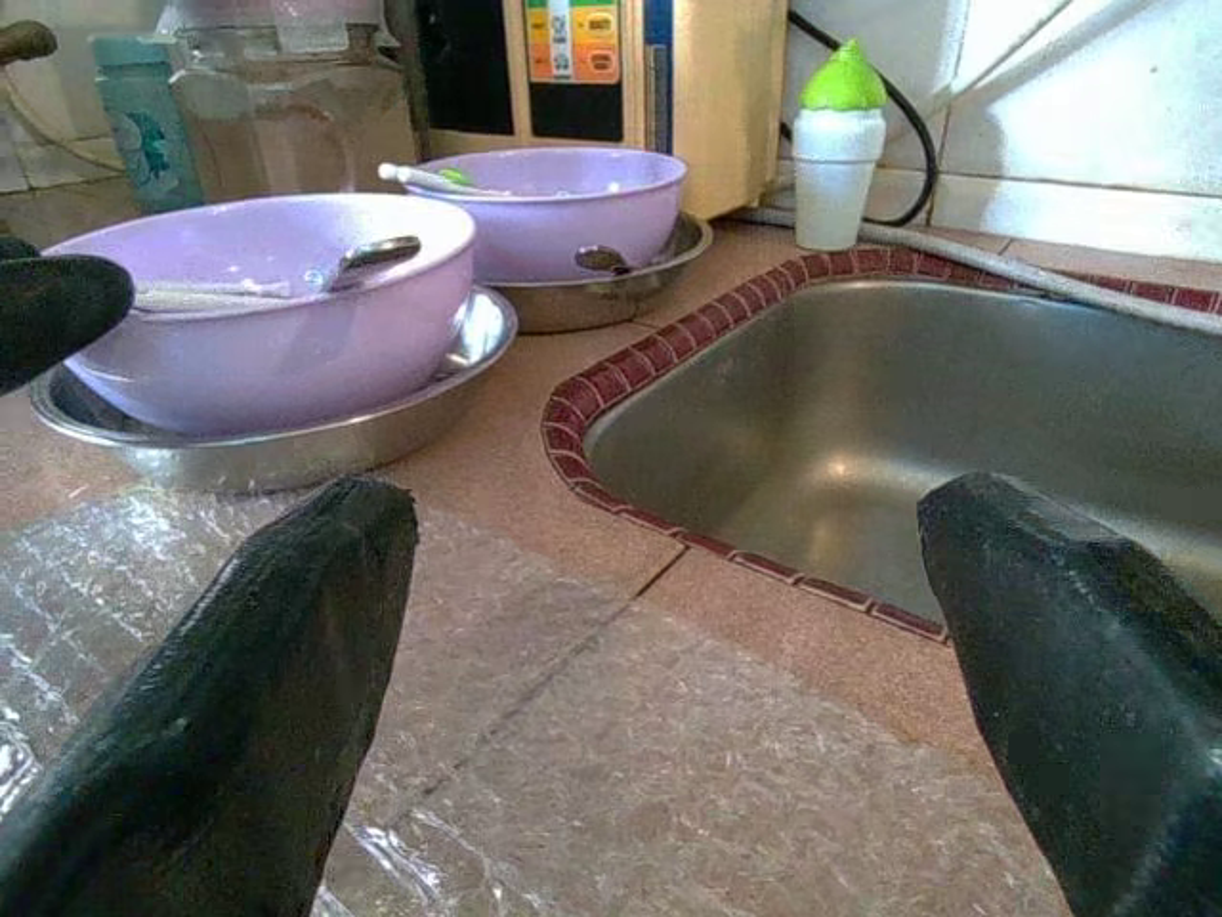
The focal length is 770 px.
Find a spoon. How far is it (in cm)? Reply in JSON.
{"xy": [600, 258], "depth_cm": 35.0}
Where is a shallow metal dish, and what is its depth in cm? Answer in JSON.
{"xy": [281, 459], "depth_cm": 23.3}
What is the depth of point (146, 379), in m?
0.222
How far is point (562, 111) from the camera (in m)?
0.476
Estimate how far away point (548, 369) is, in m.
0.334
